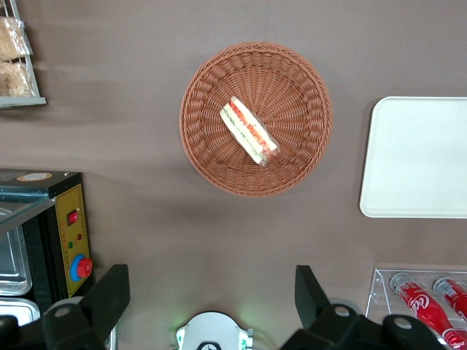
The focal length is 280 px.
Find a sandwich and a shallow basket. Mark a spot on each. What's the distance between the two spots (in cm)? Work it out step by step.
Sandwich: pixel (250, 132), depth ≈ 50.8 cm
Shallow basket: pixel (208, 83), depth ≈ 55.2 cm
Offset in the image plane ≈ 13.0 cm
Depth offset = 55.2 - 50.8 = 4.4 cm
Straight-line distance = √(offset in the image plane² + depth offset²) = √(13.0² + 4.4²) = 13.7 cm
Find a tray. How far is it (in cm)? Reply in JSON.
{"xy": [419, 157], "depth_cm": 60.9}
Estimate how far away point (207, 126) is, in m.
0.592
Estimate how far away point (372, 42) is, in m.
0.549
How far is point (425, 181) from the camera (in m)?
0.624
